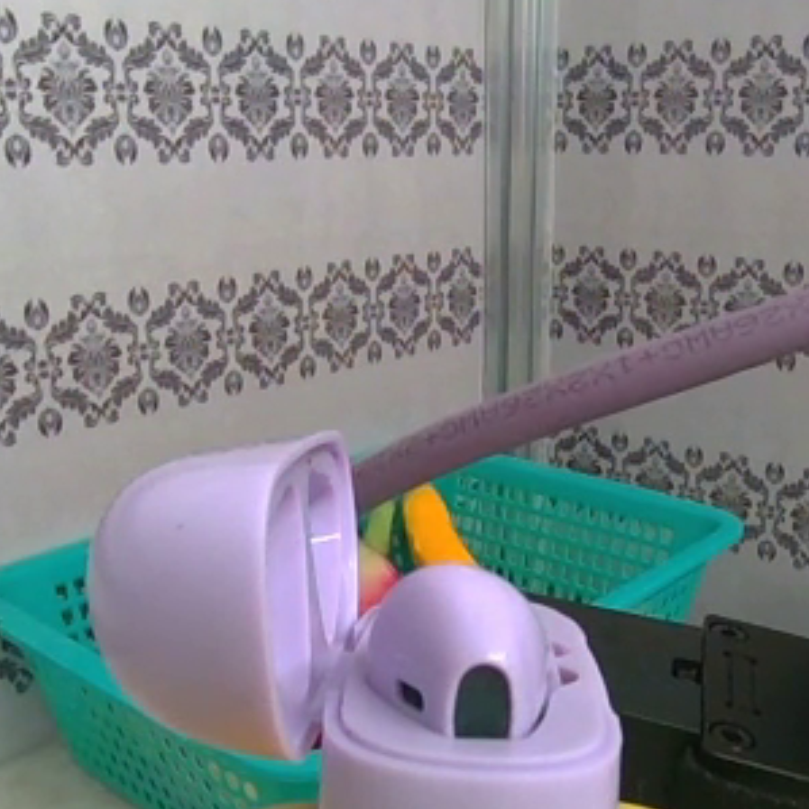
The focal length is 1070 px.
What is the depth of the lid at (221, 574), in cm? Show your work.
True size ~ 2.0 cm
Edge pixels: (221, 453), (221, 745)
Size in the image = 745 - 453 = 292 px
Distance = focal length * true size / size in the image = 1070 * 2.0 / 292 = 7.3 cm
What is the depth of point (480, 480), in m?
0.72
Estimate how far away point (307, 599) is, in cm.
8.1
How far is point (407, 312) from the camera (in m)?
0.74
